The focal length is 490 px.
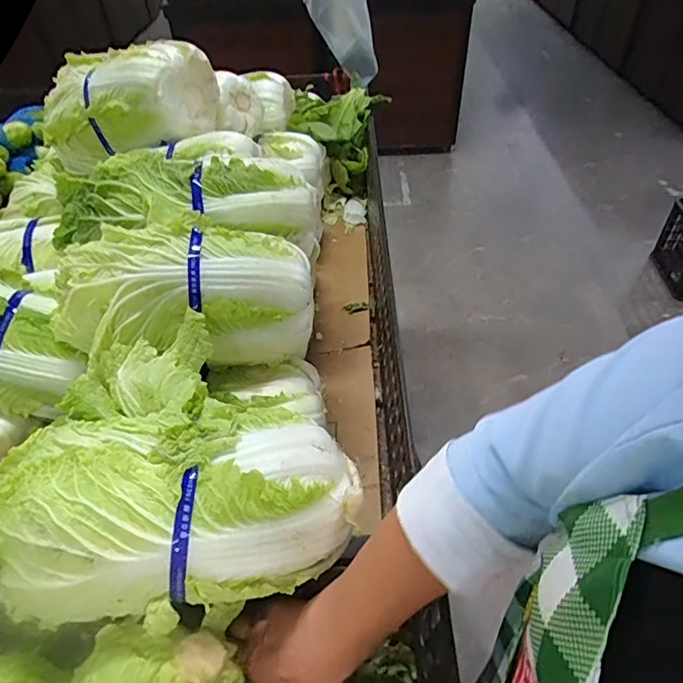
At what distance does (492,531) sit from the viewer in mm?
307

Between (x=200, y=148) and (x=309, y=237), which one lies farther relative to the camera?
(x=200, y=148)

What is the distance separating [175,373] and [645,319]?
1984mm

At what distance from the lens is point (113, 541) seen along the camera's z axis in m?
0.36

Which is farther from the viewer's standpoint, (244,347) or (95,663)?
(244,347)

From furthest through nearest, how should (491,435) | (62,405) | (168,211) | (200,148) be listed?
(200,148) > (168,211) > (62,405) > (491,435)

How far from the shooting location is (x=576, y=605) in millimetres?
221

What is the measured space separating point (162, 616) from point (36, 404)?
13.30 inches

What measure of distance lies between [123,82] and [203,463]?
0.71m

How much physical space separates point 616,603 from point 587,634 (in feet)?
0.10

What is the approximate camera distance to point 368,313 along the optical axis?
814 millimetres

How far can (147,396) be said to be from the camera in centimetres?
47.0

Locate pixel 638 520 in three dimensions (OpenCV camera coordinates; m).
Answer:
(0.126, 0.076, 0.208)

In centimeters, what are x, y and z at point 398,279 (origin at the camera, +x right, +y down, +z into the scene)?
(24.0, -25.8, 202.7)

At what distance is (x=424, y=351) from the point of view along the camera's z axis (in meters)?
1.87

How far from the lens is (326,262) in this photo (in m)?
0.95

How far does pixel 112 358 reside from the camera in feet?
1.65

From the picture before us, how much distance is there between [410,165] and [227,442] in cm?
266.4

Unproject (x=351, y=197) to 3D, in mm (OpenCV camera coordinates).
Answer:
(22, -324, 1095)

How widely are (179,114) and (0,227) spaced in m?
0.35

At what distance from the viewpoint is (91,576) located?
0.36 metres

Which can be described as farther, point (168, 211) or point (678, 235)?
point (678, 235)

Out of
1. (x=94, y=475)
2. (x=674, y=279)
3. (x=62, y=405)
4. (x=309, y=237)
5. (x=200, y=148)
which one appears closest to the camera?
(x=94, y=475)
